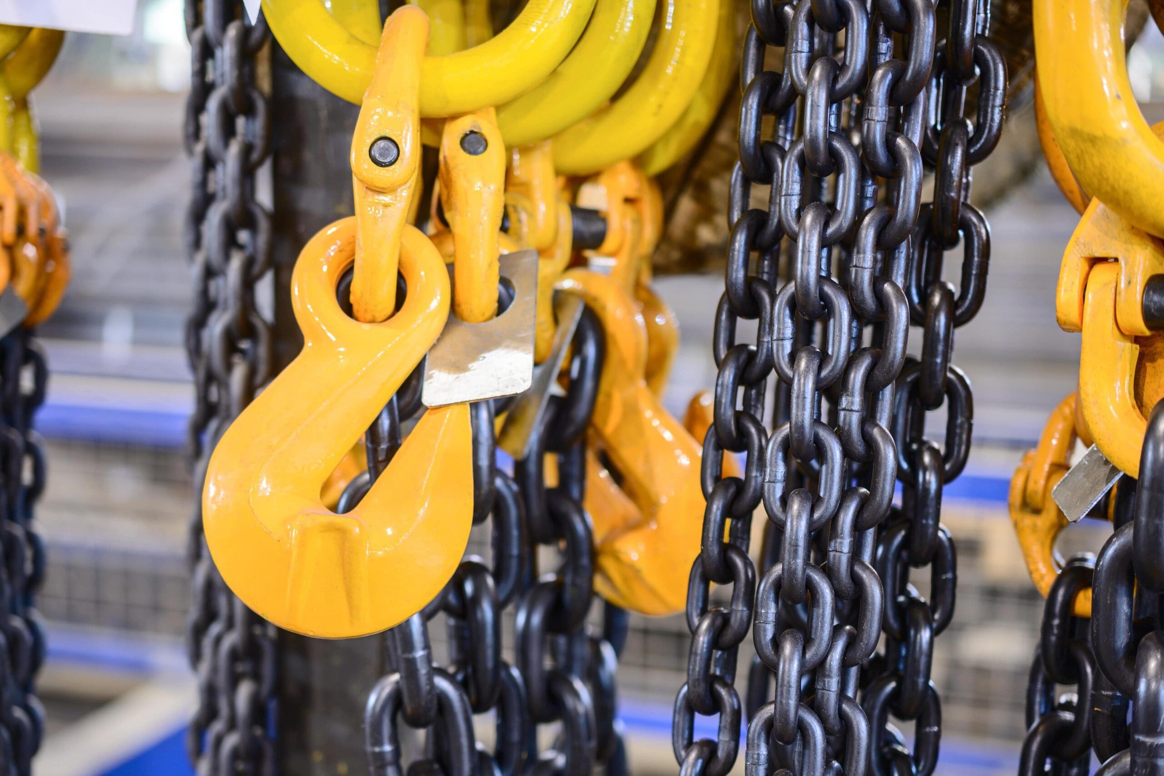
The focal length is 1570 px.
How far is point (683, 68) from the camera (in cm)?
87.2
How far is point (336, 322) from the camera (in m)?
0.744
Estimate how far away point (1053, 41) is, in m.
0.699
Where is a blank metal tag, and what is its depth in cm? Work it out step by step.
Pixel: (541, 381)
Edges: (510, 455), (576, 296)
Size in pixels = √((576 − 510)² + (455 − 296)²) = 172 px
Actual size ≈ 9.5 cm
Distance from the camera = focal length × actual size / size in pixels = 1570 × 9.5 / 172 = 86.7 cm
